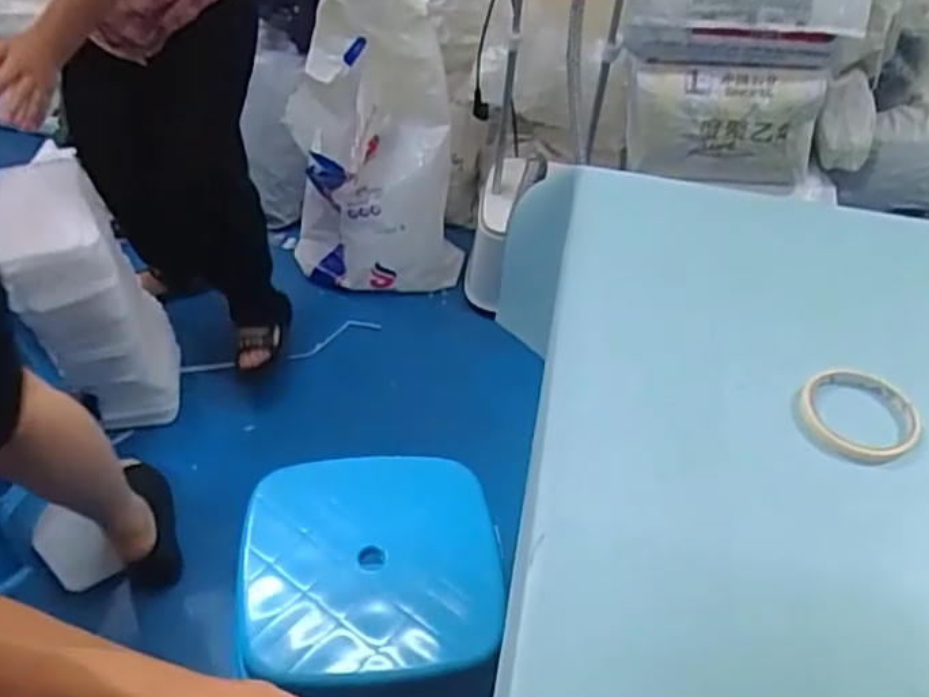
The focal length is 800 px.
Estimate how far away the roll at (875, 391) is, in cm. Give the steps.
Endpoints: (793, 415), (919, 415)
Real size: about 9.7 cm
Size in pixels = 919 - 793 = 126 px
Depth = focal length * real size / size in pixels = 800 * 9.7 / 126 = 61.6 cm
